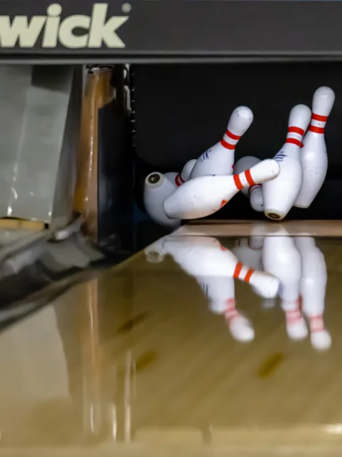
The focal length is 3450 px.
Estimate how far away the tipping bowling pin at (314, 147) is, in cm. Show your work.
Edges: (323, 86), (307, 207)
True size ≈ 37.5 cm
Size in pixels = √((323 - 307)² + (207 - 86)²) = 122 px
Distance from the camera = focal length × true size / size in pixels = 3450 × 37.5 / 122 = 1060.5 cm
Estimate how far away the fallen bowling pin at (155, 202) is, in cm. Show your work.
Edges: (158, 171), (163, 226)
True size ≈ 16.8 cm
Size in pixels = √((163 - 158)² + (226 - 171)²) = 55 px
Distance from the camera = focal length × true size / size in pixels = 3450 × 16.8 / 55 = 1053.8 cm
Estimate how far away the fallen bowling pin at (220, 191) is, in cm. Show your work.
Edges: (163, 204), (278, 175)
True size ≈ 35.9 cm
Size in pixels = √((278 - 163)² + (204 - 175)²) = 119 px
Distance from the camera = focal length × true size / size in pixels = 3450 × 35.9 / 119 = 1040.8 cm
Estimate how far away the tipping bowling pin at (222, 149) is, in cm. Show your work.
Edges: (245, 106), (190, 179)
True size ≈ 27.9 cm
Size in pixels = √((245 - 190)² + (179 - 106)²) = 91 px
Distance from the camera = focal length × true size / size in pixels = 3450 × 27.9 / 91 = 1057.7 cm
